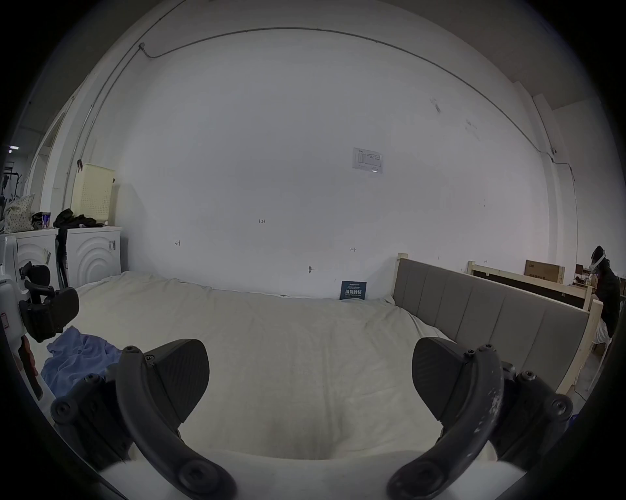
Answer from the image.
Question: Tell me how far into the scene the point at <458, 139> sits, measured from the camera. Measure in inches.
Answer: Around 46.5in.

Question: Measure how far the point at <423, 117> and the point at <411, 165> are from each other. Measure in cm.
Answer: Looks like 54.9cm.

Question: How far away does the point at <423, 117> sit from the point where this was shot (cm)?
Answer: The camera is 114.3cm from the point at <423, 117>.

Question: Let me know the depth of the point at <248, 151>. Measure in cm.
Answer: It's 109.4cm away.

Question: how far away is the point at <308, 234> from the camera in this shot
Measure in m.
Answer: Estimated at 1.172m.

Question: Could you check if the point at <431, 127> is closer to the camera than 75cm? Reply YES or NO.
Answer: NO.

